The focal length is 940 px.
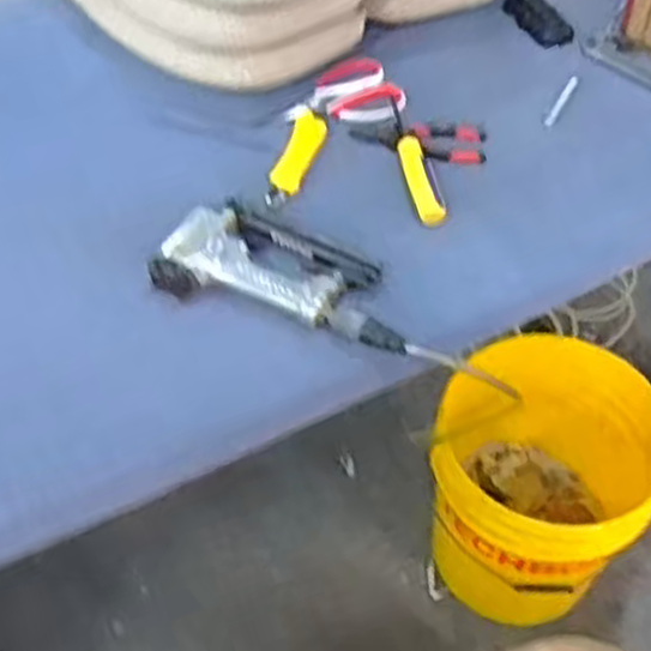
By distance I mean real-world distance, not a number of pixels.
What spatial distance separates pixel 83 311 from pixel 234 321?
150 millimetres

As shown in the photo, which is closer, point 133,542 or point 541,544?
point 541,544

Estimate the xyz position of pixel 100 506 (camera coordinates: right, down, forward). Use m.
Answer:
(-0.195, 0.157, 0.820)

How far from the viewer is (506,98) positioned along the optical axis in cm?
116.1

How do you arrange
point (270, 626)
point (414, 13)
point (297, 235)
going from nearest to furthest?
point (297, 235)
point (414, 13)
point (270, 626)

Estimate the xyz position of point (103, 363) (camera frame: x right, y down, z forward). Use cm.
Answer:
(-21.4, 3.7, 91.7)

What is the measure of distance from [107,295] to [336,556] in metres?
0.801

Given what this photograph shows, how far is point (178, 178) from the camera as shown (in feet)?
3.359

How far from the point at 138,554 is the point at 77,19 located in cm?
84.7

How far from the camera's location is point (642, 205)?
107.2 centimetres

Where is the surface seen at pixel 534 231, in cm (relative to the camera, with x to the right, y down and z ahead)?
(22.6, -10.1, 101.4)

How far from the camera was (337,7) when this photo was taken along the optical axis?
108.6 centimetres

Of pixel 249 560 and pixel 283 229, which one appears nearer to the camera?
pixel 283 229

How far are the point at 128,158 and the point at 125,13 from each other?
0.597 feet

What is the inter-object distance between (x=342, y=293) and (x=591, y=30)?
23.00 inches

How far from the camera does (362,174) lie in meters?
1.047

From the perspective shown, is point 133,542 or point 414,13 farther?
point 133,542

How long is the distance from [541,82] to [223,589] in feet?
3.059

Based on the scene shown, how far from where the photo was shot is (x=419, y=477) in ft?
5.394

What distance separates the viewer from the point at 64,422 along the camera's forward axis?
874 mm

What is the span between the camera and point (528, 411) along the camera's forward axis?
1.549 meters

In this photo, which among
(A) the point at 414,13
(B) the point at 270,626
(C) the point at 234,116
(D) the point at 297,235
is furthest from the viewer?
(B) the point at 270,626

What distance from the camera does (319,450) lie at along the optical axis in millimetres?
1690
